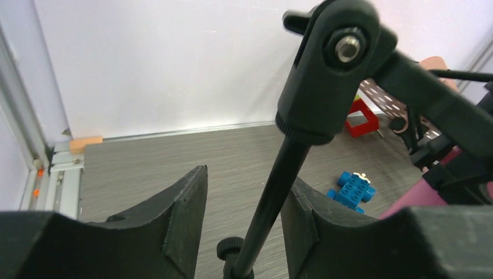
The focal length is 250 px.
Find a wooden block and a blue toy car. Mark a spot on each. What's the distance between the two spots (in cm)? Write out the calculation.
Wooden block: at (77, 143), depth: about 43.3 cm
Blue toy car: at (356, 191), depth: about 39.3 cm
Offset across the image: about 47.3 cm
Depth offset = 43.3 - 39.3 = 4.0 cm
Total distance = sqrt(offset across the image^2 + depth offset^2) = sqrt(47.3^2 + 4.0^2) = 47.5 cm
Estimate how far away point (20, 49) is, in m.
0.334
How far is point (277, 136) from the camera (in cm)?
55.0
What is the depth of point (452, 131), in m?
0.071
